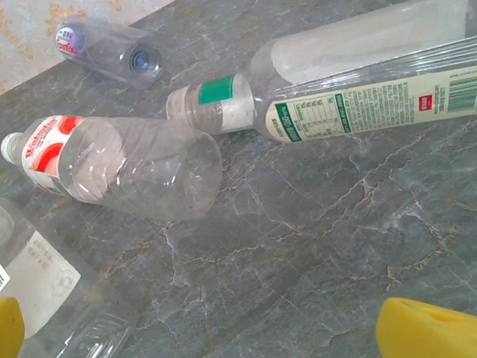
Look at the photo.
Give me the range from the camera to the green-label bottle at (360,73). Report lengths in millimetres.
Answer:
It's about 195 mm away.
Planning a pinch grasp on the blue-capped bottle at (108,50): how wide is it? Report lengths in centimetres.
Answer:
Somewhere near 5.3 cm.
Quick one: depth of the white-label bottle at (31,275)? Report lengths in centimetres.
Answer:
It's about 29.4 cm away.
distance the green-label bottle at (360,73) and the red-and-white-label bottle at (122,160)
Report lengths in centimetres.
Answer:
Around 15.3 cm, point to point.
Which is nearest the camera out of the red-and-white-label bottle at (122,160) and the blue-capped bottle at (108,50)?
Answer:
The red-and-white-label bottle is closer.
